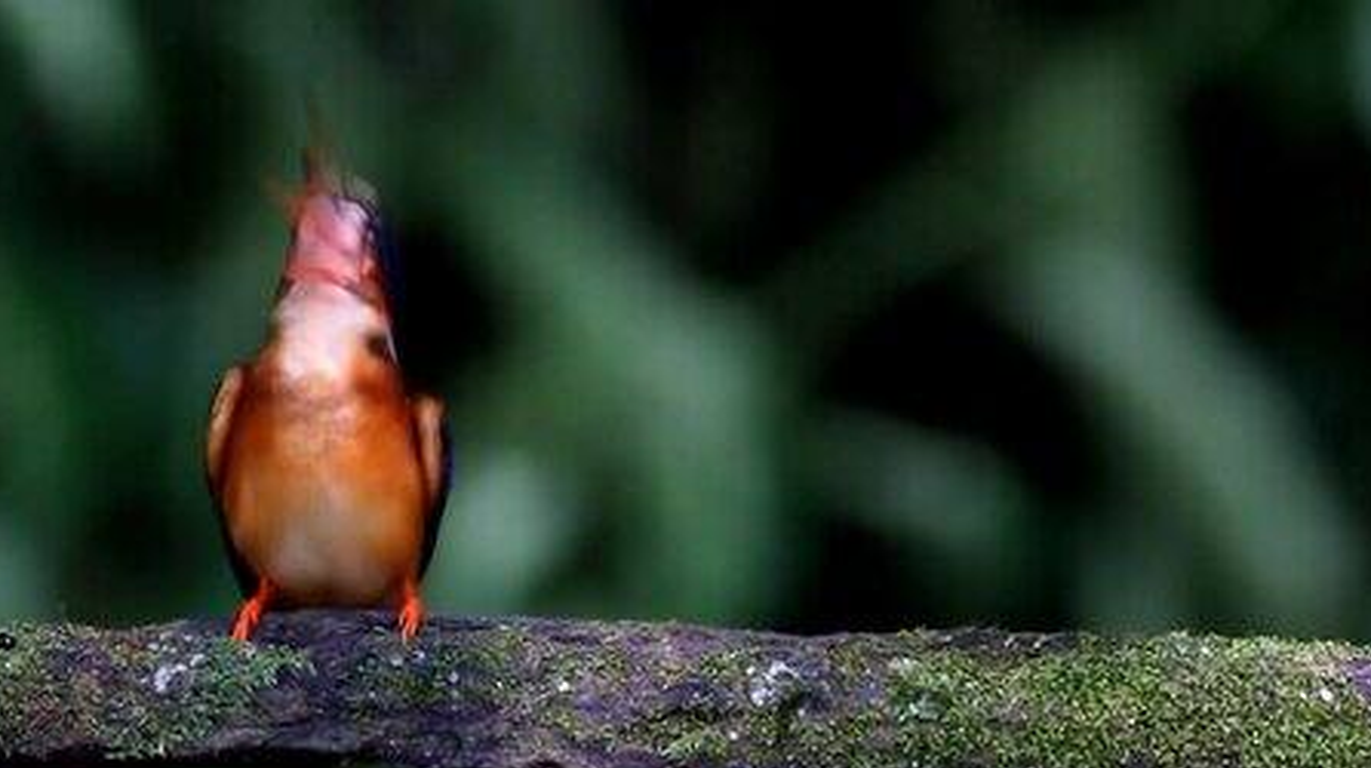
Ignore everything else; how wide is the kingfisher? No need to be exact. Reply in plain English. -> Maybe 5 centimeters.
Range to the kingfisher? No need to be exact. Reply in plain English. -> 103 centimeters, roughly.
